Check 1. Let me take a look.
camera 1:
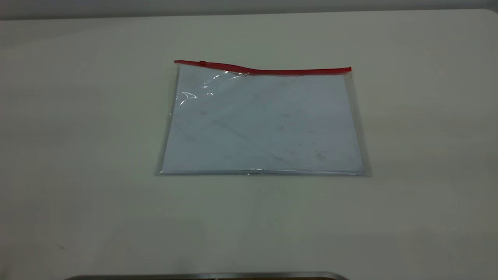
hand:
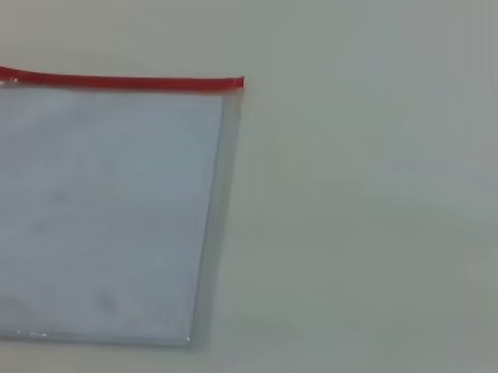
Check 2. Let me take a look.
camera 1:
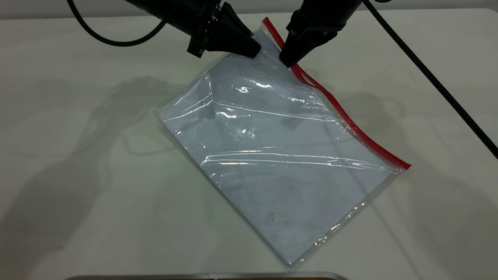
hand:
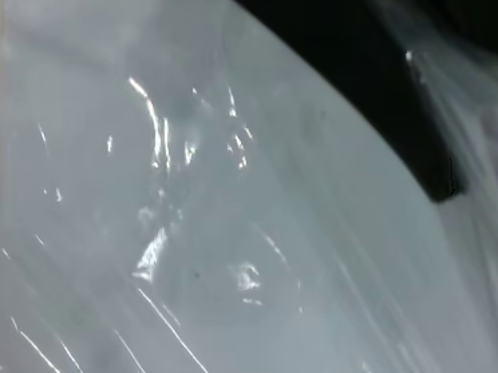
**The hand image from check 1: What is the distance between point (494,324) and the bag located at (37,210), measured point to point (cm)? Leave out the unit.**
33.1

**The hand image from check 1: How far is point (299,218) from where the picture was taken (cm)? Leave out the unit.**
58.4

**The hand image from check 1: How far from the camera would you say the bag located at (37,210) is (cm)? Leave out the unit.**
60.1

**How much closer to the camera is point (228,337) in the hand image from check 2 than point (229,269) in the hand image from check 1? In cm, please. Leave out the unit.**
32.4

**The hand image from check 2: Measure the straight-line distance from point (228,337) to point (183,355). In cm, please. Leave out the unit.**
1.5

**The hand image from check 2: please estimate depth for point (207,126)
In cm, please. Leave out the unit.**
24.8

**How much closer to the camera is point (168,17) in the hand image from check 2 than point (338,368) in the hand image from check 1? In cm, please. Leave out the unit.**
26.2

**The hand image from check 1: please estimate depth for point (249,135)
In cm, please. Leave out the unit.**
63.0

